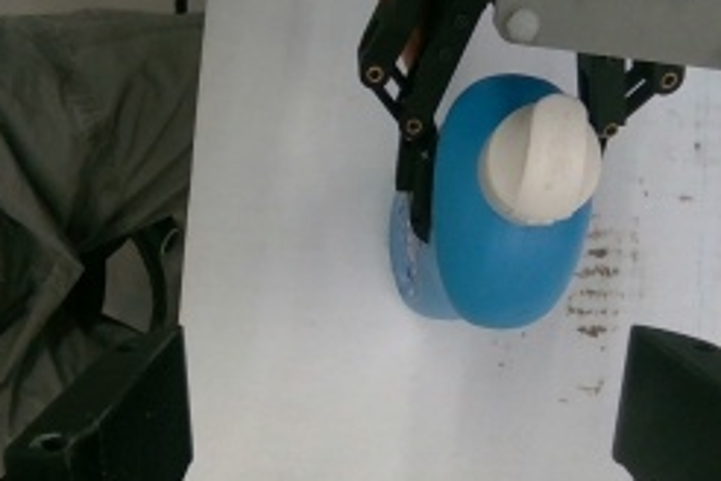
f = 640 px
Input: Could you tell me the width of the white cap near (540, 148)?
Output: Something like 3.4 cm.
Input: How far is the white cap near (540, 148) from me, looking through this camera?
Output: 17.4 cm from the camera.
